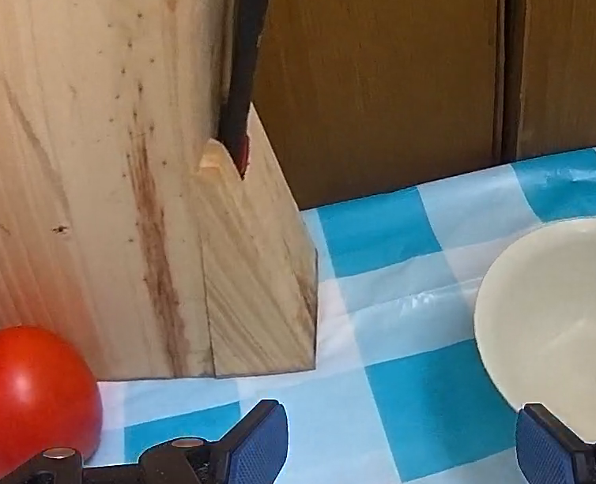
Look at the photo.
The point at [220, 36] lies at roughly 7.5 in from the camera.
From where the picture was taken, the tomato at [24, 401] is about 8.3 in away.
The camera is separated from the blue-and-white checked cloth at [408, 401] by 9.4 in.
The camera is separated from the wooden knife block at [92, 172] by 7.5 in.
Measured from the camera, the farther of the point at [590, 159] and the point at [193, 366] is the point at [590, 159].
